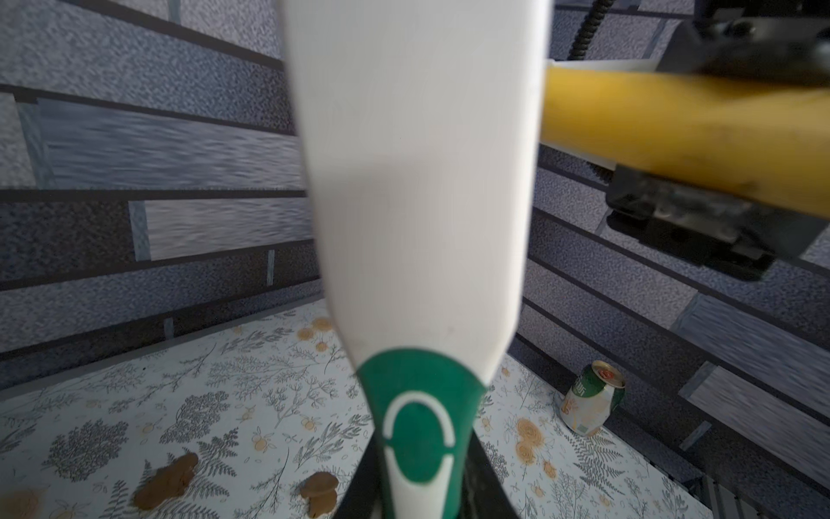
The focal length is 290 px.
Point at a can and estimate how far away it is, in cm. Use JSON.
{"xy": [598, 390], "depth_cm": 47.2}
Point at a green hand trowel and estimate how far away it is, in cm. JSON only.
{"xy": [416, 80], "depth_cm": 4.2}
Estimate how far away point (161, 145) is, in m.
0.351
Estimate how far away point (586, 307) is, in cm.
59.6
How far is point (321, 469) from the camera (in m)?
0.347
